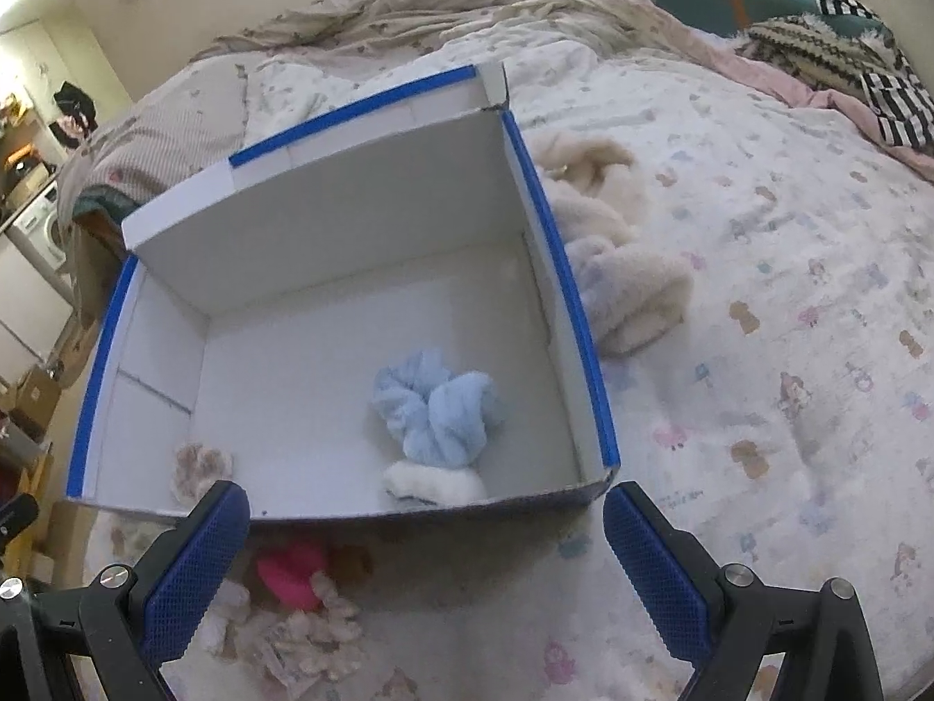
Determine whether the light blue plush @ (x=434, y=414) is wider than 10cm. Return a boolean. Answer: false
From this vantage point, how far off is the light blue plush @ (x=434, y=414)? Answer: around 24.0cm
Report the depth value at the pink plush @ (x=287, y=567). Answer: around 22.2cm
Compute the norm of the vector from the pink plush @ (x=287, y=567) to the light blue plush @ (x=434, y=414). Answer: around 12.7cm
